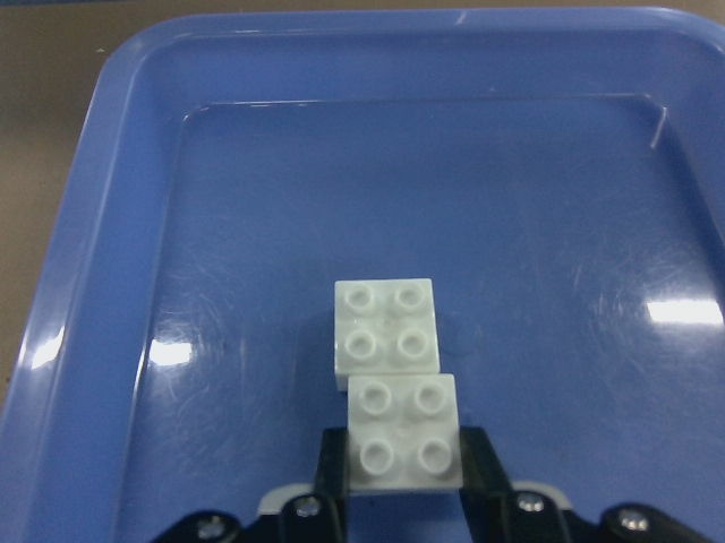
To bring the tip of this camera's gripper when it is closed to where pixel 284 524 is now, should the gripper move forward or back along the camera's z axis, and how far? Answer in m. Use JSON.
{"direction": "back", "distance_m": 0.052}

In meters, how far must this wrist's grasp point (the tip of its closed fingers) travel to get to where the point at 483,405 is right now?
0.033

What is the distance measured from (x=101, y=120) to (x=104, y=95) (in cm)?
1.3

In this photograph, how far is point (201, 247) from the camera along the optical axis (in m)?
0.203

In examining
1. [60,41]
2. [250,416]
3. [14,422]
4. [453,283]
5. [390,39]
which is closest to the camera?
[14,422]

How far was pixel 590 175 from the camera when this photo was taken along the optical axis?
22.1cm

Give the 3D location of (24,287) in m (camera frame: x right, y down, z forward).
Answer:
(-0.127, 0.006, 0.196)

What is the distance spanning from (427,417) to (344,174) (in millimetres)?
111

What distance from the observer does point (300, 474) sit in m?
0.163

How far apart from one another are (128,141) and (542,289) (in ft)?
0.538

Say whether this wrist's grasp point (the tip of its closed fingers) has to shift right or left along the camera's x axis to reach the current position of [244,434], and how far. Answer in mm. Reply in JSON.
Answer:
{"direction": "left", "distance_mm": 50}

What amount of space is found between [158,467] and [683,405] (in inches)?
6.73

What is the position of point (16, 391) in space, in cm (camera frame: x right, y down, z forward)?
(-9.6, 3.3, 14.4)

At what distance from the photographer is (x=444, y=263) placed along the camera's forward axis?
0.657ft

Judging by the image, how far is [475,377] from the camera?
0.586 ft

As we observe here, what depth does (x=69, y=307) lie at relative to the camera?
0.518ft

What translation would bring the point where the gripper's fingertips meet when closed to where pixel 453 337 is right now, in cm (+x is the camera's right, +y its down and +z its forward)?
(1.9, -3.4, 2.5)

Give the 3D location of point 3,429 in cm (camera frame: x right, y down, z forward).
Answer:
(-9.6, 4.2, 13.9)

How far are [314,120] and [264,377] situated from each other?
0.119 meters

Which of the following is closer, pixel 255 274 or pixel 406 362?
pixel 406 362

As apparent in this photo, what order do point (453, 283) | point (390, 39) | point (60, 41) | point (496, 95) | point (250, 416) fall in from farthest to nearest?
point (60, 41) → point (496, 95) → point (390, 39) → point (453, 283) → point (250, 416)

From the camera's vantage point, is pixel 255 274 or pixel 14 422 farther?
pixel 255 274

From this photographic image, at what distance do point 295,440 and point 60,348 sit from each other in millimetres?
74

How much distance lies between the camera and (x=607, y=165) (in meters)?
0.223

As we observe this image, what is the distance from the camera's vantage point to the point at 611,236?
20.6 cm

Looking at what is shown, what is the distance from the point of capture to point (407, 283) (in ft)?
0.564

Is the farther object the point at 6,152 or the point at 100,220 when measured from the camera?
the point at 6,152
